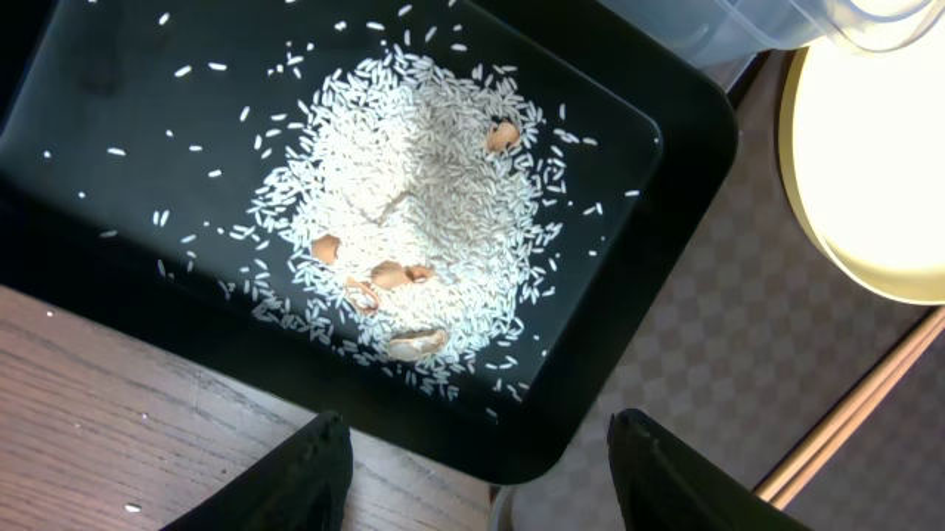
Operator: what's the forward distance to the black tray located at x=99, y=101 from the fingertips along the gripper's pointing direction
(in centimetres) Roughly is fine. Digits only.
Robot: 13
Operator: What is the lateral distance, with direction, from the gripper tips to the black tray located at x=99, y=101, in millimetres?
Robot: 150 to the left
